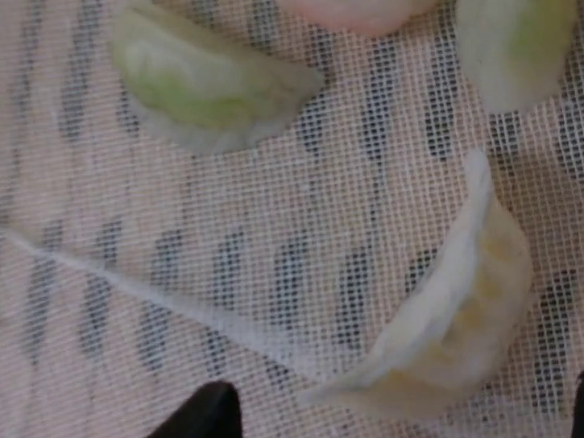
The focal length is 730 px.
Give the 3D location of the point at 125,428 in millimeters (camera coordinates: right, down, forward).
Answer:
(-35, 44, 157)

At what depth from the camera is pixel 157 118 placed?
164 millimetres

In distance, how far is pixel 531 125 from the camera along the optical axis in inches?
5.68

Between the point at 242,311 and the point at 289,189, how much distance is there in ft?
0.090

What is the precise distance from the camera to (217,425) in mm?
103

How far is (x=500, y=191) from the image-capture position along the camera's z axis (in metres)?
0.142

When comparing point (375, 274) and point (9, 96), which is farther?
point (9, 96)

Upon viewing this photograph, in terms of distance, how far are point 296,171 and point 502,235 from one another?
0.047 metres

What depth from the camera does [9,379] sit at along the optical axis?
0.540 feet

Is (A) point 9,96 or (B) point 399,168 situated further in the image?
(A) point 9,96

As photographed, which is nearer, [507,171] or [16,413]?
[507,171]

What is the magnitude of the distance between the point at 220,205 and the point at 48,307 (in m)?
0.044

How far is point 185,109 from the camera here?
157mm

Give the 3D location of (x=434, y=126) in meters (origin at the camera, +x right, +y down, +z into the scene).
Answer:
(0.029, -0.019, 0.149)

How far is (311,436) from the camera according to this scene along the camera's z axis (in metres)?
0.146

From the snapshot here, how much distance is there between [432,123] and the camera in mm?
149

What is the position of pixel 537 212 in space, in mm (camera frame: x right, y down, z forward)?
(48, -1, 140)

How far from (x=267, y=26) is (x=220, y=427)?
0.289 feet

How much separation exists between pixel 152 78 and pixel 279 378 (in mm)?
66

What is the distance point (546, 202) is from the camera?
0.140 m
